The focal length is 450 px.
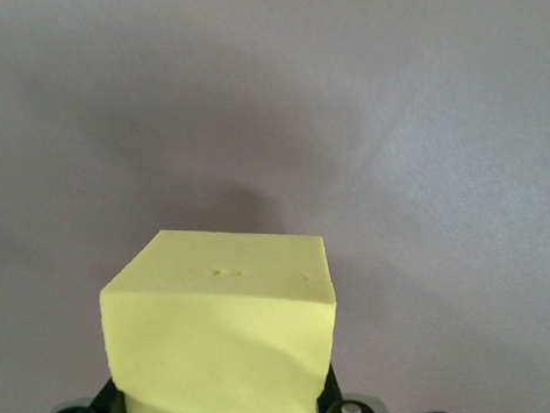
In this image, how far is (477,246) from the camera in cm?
22.7

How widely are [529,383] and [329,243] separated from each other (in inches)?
5.02

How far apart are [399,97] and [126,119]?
0.136 meters

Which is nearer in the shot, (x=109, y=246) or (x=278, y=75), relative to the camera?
(x=278, y=75)

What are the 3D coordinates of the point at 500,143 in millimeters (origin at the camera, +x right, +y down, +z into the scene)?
(107, -30, 218)

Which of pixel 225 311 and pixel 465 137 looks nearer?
pixel 225 311

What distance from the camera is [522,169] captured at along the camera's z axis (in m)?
0.219

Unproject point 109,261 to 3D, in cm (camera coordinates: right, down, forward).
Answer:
(-9.0, 3.0, 24.2)

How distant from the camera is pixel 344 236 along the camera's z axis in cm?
23.1

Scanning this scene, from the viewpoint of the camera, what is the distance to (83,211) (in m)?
0.238

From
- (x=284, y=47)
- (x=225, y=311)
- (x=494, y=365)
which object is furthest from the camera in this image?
(x=494, y=365)

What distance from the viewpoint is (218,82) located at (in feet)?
0.726

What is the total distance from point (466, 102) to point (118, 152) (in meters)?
0.174

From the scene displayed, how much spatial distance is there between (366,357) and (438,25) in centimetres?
17.0

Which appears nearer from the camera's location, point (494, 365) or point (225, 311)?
point (225, 311)

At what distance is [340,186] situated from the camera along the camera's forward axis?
8.92 inches

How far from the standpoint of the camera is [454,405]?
0.797 feet

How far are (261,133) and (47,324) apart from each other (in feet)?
0.537

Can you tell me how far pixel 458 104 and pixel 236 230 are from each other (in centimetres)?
12.5

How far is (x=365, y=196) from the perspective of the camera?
0.743 feet

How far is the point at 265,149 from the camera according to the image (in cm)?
22.6

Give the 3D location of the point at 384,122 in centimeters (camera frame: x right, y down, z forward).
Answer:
(5.3, -4.0, 22.0)

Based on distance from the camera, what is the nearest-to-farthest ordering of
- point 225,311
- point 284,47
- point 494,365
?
point 225,311
point 284,47
point 494,365
